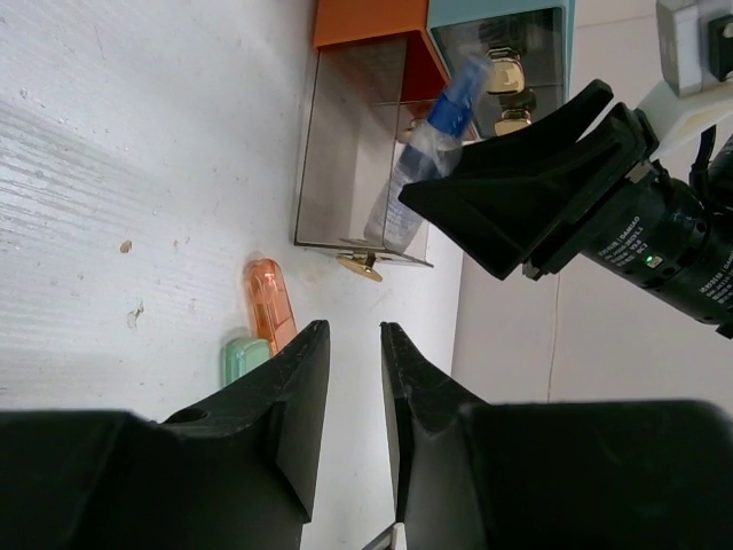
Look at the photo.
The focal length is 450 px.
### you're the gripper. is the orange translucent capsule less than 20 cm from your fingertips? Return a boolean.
true

